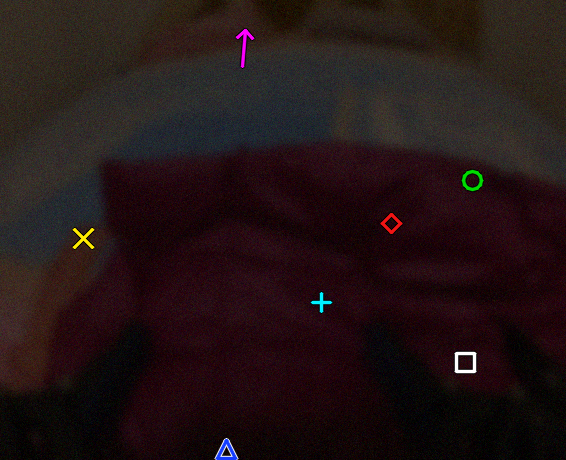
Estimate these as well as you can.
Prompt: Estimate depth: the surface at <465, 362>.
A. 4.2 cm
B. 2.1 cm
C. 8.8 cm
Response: C. 8.8 cm

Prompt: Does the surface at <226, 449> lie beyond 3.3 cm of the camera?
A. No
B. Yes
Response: B. Yes

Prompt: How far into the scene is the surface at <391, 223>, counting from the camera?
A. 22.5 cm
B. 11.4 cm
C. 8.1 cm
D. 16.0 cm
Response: B. 11.4 cm

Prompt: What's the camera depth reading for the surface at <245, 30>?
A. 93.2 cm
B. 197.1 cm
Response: A. 93.2 cm

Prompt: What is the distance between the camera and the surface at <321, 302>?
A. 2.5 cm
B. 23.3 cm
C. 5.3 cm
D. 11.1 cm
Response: D. 11.1 cm

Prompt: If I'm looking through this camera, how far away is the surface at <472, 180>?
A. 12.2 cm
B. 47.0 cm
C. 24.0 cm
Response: A. 12.2 cm

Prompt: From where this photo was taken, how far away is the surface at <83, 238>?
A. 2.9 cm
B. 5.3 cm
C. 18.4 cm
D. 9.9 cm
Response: C. 18.4 cm

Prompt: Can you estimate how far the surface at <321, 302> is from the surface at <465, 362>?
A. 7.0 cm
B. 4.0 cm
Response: A. 7.0 cm

